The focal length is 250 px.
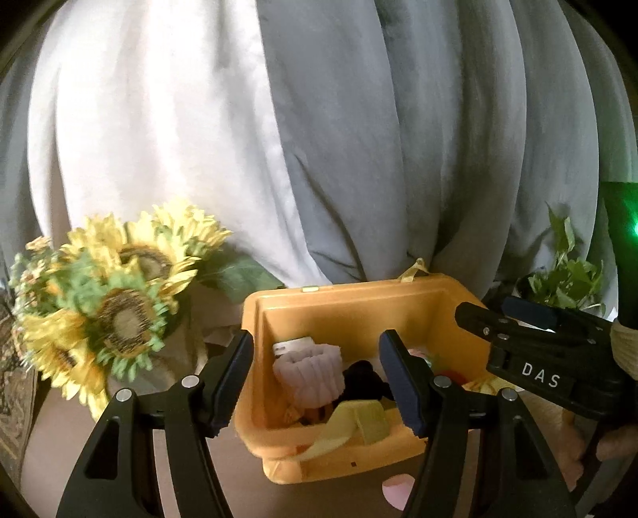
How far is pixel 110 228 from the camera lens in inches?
6.71

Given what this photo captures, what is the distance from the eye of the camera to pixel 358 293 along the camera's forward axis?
1.003ft

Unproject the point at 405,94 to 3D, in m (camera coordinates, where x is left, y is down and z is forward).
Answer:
(-0.103, -0.203, 0.213)

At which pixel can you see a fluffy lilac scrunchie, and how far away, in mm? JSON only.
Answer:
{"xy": [309, 373], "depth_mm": 230}

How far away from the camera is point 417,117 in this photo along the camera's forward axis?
225 millimetres

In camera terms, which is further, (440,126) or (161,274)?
(440,126)

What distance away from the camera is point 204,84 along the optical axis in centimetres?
18.3

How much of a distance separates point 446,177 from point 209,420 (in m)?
0.403

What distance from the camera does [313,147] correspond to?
0.275 metres

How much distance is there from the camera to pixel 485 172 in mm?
232

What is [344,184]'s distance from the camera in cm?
27.4

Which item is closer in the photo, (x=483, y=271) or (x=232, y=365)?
(x=232, y=365)

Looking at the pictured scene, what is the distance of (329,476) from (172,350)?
8.44 inches

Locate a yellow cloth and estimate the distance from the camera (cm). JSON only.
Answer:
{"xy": [351, 426], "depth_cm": 13.8}

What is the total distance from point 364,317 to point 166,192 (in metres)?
0.315

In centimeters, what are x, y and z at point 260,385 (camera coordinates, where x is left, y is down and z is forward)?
(4.7, 9.6, 18.7)

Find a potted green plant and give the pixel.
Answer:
[562, 274]

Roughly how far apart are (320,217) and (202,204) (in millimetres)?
171

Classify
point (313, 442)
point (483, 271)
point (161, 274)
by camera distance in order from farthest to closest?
1. point (483, 271)
2. point (161, 274)
3. point (313, 442)

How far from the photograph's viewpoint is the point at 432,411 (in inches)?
2.56

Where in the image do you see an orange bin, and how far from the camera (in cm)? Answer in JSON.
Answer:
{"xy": [339, 307], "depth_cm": 30.4}
